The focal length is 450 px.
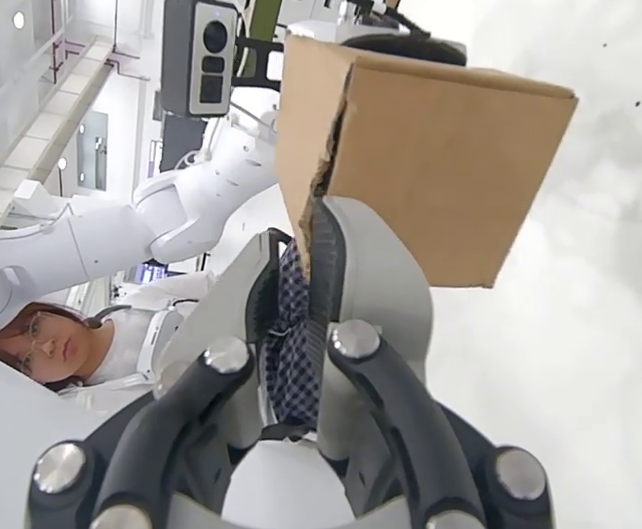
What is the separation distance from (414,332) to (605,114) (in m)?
0.274

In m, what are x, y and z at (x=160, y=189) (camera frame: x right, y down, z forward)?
(-0.197, -0.091, 0.527)

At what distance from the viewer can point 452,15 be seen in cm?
45.7

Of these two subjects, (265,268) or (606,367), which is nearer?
(265,268)

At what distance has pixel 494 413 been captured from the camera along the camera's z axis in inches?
14.45

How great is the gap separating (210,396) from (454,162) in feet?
0.387

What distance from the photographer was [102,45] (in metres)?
5.802

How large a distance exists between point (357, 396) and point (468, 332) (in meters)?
0.348

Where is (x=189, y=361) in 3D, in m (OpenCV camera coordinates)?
(-0.026, 0.019, 0.088)

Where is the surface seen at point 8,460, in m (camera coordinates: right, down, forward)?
(-0.262, 0.164, 0.364)

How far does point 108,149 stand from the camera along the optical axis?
5.709 m

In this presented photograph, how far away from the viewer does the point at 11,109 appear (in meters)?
5.168

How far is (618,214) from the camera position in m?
0.273

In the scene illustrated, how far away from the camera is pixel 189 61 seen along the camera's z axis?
0.242 m

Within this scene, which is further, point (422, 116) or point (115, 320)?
point (115, 320)

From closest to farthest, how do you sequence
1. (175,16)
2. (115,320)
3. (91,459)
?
(91,459)
(175,16)
(115,320)

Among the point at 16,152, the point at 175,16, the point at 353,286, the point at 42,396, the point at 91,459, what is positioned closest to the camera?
the point at 91,459

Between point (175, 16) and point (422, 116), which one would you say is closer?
point (422, 116)

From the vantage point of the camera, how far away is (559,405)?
1.007 ft

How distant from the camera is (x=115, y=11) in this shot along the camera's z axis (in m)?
5.699

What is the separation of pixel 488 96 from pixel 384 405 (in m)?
0.116

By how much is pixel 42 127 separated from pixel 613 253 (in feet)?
21.667

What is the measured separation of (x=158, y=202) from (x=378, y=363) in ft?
1.635
